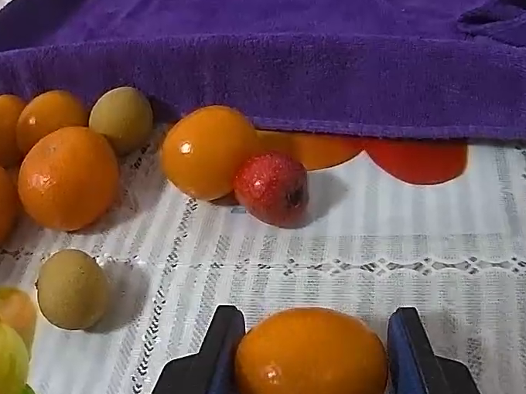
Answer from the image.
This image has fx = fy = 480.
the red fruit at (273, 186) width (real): 2.4 centimetres
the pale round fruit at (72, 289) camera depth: 12.6 centimetres
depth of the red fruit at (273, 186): 14.5 centimetres
